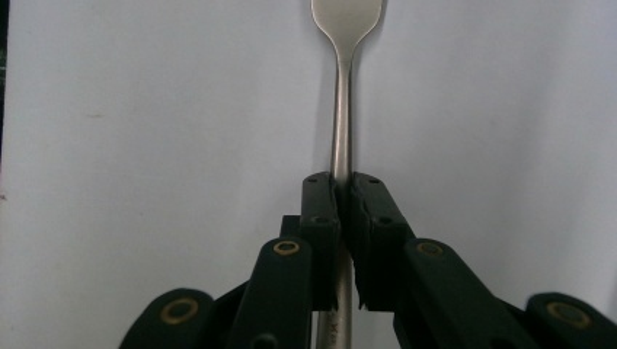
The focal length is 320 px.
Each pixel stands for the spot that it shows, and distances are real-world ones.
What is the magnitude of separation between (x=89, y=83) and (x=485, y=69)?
0.443 feet

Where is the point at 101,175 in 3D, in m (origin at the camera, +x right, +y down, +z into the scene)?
(-0.073, 0.000, 0.110)

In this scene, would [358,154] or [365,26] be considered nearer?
[365,26]

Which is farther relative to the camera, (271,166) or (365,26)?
(271,166)

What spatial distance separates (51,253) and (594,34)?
0.21 meters

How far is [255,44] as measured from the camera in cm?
10.5

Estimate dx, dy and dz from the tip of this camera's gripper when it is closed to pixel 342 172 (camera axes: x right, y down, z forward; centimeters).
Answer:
(0.2, -0.9, -1.3)

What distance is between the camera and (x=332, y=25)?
0.09 m

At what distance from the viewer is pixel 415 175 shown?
0.369 feet

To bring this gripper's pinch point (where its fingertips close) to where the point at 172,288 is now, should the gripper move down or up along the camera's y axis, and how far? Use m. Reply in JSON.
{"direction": "down", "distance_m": 0.034}

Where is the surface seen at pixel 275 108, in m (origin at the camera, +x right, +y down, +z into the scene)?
(-0.011, -0.023, 0.108)

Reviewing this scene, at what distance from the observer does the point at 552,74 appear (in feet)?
0.36

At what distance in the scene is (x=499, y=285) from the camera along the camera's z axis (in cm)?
11.9

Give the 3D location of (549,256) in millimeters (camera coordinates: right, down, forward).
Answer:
(91, 31, 118)

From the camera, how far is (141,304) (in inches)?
4.62

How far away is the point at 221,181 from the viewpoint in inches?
4.39

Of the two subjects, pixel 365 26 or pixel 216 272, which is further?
pixel 216 272

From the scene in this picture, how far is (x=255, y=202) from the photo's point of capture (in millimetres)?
113

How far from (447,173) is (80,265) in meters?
0.14

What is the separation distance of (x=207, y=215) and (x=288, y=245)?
5.5cm

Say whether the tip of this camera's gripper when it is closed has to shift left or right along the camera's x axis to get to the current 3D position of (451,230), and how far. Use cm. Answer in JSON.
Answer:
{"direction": "right", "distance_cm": 4.4}

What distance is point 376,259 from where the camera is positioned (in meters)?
0.07

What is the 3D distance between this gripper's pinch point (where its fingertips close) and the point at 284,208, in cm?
1.8

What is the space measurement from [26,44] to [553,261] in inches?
7.91

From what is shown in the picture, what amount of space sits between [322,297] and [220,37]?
0.09 m
